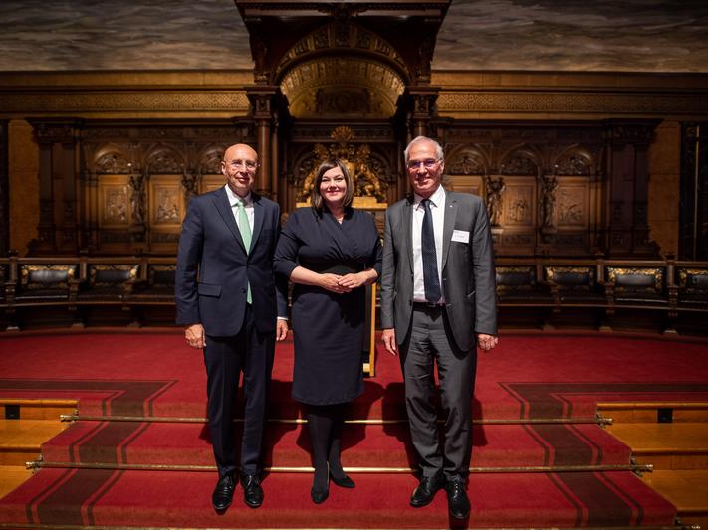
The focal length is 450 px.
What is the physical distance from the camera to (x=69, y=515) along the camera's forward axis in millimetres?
2357

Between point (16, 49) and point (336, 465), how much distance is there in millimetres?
9946

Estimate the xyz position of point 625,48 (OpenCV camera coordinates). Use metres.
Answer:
(4.98, -3.98, 8.31)

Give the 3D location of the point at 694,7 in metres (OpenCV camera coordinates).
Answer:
(5.26, -3.99, 7.04)

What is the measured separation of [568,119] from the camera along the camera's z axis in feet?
28.7

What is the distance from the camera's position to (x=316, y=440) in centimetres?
239

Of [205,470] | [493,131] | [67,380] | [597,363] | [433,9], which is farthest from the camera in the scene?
[493,131]

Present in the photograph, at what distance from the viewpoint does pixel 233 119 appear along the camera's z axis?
849 centimetres

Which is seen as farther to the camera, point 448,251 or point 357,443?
point 357,443

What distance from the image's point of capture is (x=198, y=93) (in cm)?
893

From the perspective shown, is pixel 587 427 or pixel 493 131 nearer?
pixel 587 427

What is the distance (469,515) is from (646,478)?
1.37 m

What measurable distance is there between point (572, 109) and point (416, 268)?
8425mm

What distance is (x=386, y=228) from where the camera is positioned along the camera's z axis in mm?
2430

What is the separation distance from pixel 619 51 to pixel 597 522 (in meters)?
8.84

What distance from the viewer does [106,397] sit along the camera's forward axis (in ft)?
10.6

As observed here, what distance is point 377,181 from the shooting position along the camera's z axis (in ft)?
28.7

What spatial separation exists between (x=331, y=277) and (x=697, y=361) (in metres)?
4.50

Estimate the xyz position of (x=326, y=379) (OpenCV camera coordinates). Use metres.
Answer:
(-0.15, 0.60, 2.33)

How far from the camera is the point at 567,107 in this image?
909 centimetres

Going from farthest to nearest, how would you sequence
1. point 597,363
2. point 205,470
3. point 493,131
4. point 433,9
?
1. point 493,131
2. point 433,9
3. point 597,363
4. point 205,470

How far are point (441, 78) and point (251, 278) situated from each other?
8030 millimetres
